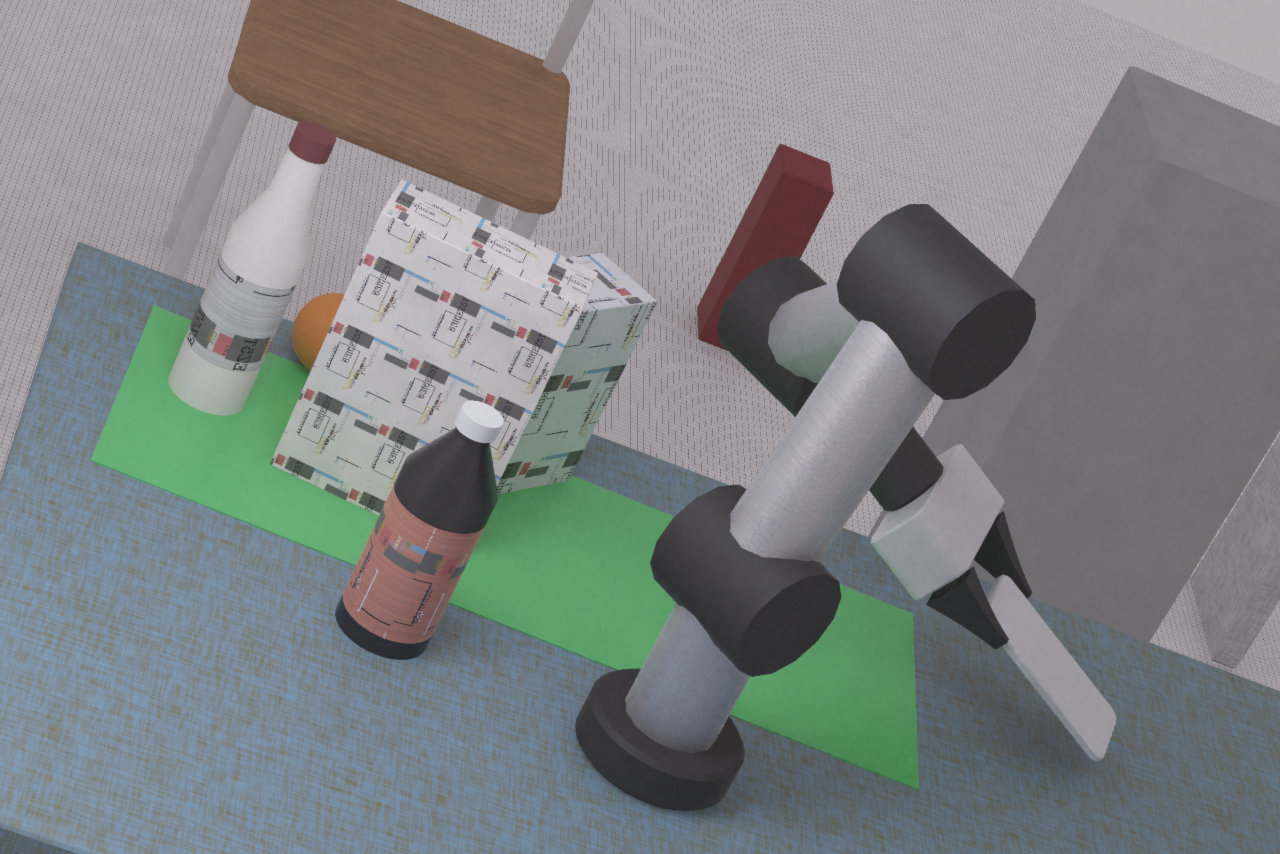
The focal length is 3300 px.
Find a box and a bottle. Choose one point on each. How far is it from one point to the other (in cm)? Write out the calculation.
Box: at (429, 345), depth ≈ 235.0 cm
Bottle: at (423, 539), depth ≈ 222.5 cm
Difference across the image ≈ 13.4 cm
Depth difference = 235.0 − 222.5 = 12.5 cm
Straight-line distance = √(difference across the image² + depth difference²) = √(13.4² + 12.5²) = 18.3 cm
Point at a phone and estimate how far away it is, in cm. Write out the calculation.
Location: (1052, 670)
Opposite edges: (990, 592), (1108, 743)
Size in the image = √((1108 − 990)² + (743 − 592)²) = 192 px
Physical size ≈ 15.1 cm
Depth = focal length × physical size / size in the image = 3300 × 15.1 / 192 = 259.5 cm
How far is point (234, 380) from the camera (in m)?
2.427
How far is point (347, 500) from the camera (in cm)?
241.6
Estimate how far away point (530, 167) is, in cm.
416.3
